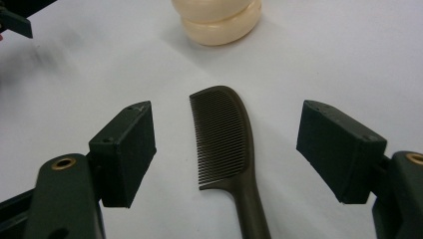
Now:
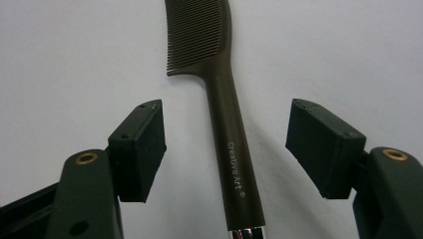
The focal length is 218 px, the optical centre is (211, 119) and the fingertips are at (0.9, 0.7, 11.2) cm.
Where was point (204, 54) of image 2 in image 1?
[230, 172]
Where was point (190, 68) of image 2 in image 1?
[218, 184]
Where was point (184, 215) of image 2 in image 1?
out of view
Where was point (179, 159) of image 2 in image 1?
out of view
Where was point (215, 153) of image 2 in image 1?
out of view
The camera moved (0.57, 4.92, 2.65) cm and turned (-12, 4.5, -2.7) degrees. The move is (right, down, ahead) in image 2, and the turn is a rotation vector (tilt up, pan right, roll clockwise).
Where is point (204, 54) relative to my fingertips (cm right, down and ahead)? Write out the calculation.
Same point in image 1: (230, 172)
Lens distortion: small
With the camera's turn undone = (230, 172) rotated by (12, -4.5, 2.7) degrees = (211, 126)
Parallax in y = 126 - 54 = 72 px
Pixels from centre = 126 - 119 = 7 px
Depth = (focal length * move down - pixels from centre * move ahead) / parallax = (218 * 4.92 - 7 * 2.65) / 72 = (1072.56 - 18.55) / 72 = 1054.01 / 72 = 14.6 cm
Right of the camera = (x - centre x) * depth / focal length = (204 - 211) * 14.6 / 218 = -0.5 cm
Down from the camera = (y - centre y) * depth / focal length = (54 - 119) * 14.6 / 218 = -4.4 cm
Offset = (right, down, depth) - fingertips = (-0.5, -4.4, 14.6) - (0.9, 0.7, 11.2) = (-1.4, -5.1, 3.4) cm
Between the fingers? no
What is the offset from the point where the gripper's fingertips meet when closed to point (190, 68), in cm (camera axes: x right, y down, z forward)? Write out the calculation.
Same point in image 1: (218, 184)
Lens distortion: small
With the camera's turn undone = (218, 184) rotated by (12, -4.5, 2.7) degrees = (199, 136)
Parallax in y = 136 - 68 = 68 px
Pixels from centre = 136 - 119 = 17 px
Depth = (focal length * move down - pixels from centre * move ahead) / parallax = (218 * 4.92 - 17 * 2.65) / 68 = (1072.56 - 45.05) / 68 = 1027.51 / 68 = 15.1 cm
Right of the camera = (x - centre x) * depth / focal length = (190 - 211) * 15.1 / 218 = -1.5 cm
Down from the camera = (y - centre y) * depth / focal length = (68 - 119) * 15.1 / 218 = -3.5 cm
Offset = (right, down, depth) - fingertips = (-1.5, -3.5, 15.1) - (0.9, 0.7, 11.2) = (-2.4, -4.2, 3.9) cm
Between the fingers? no
